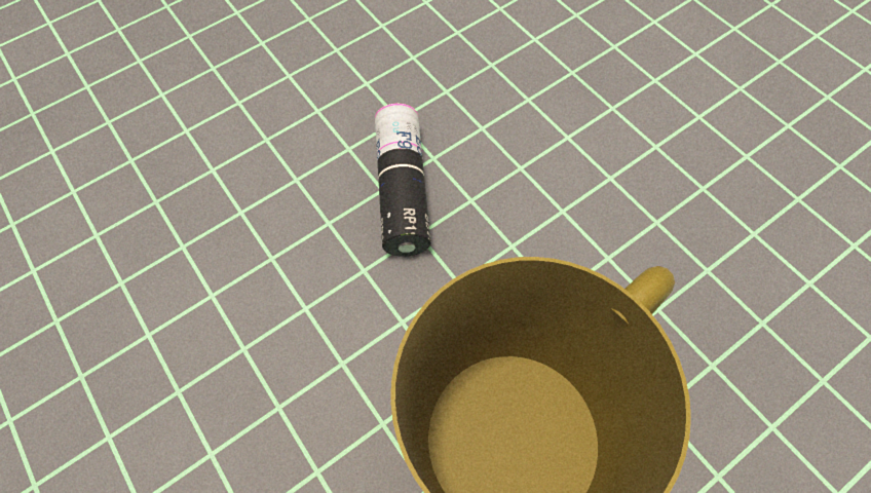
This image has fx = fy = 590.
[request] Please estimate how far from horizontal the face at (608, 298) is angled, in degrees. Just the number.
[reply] 89
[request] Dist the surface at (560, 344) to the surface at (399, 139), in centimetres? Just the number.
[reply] 11.6
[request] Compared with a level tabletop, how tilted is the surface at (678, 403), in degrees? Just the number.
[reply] 90
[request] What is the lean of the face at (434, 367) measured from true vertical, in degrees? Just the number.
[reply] 5
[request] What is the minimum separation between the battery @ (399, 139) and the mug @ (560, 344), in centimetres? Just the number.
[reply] 5.1
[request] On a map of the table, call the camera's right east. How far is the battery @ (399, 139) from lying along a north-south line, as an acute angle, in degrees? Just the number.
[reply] 2
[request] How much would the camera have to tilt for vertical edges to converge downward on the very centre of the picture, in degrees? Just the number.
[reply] 27
